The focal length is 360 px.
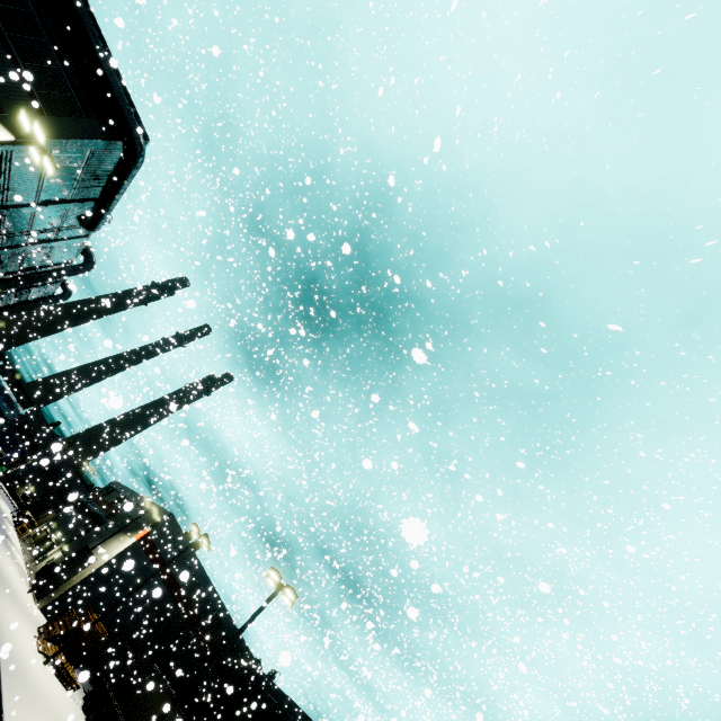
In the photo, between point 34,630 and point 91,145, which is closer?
point 91,145

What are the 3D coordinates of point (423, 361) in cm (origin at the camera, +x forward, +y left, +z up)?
(197, -34, 0)

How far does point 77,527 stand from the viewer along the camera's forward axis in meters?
41.1

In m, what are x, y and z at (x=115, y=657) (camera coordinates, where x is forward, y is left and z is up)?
(31.75, 21.58, -26.14)

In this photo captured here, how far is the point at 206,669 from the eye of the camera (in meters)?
16.5

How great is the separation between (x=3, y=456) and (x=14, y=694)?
266ft

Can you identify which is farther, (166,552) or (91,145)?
(166,552)

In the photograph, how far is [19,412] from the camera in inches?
3088

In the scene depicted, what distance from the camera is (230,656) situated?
128ft

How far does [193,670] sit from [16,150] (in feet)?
148

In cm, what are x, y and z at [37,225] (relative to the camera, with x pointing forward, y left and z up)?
(2542, 2276, 949)

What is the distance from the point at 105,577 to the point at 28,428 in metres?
63.0

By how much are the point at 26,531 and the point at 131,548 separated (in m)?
24.8

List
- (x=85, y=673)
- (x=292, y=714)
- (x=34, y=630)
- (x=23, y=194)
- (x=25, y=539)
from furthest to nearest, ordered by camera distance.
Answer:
(x=25, y=539) > (x=292, y=714) > (x=34, y=630) > (x=23, y=194) > (x=85, y=673)

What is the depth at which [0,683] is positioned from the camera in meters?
13.8

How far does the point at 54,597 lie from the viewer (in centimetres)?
2917

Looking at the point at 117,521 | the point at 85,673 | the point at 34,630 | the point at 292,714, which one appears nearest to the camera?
the point at 85,673

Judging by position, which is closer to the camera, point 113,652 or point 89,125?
point 89,125

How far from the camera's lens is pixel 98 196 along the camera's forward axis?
73.1 feet

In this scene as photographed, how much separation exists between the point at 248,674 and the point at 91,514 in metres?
24.8

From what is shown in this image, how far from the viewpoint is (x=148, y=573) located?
1341 inches

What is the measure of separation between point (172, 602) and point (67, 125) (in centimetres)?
3957

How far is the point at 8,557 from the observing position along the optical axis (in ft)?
98.0
